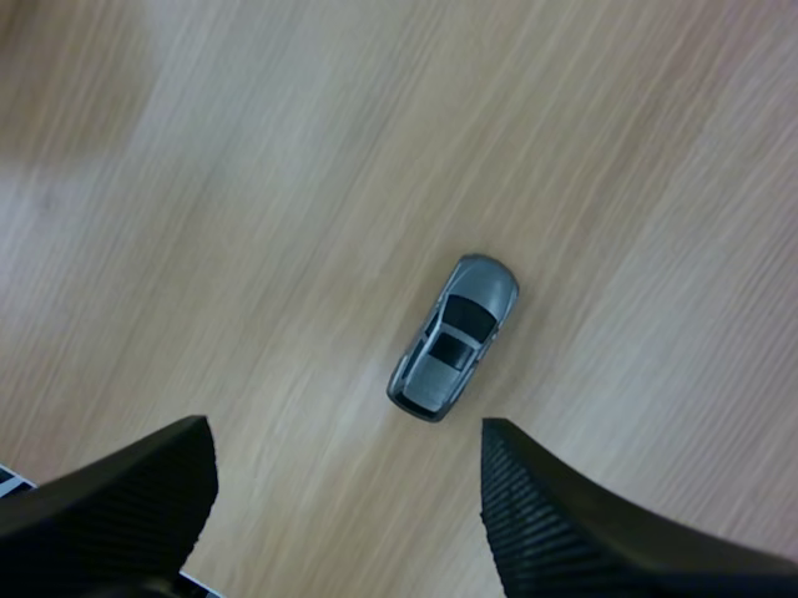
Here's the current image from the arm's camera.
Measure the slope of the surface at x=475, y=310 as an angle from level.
approximately 21 deg
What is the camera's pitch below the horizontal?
approximately 82 deg
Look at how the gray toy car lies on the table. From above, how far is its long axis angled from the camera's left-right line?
approximately 60 deg
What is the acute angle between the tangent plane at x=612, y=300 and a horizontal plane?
approximately 0 deg
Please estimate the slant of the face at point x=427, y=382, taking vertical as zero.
approximately 84 deg
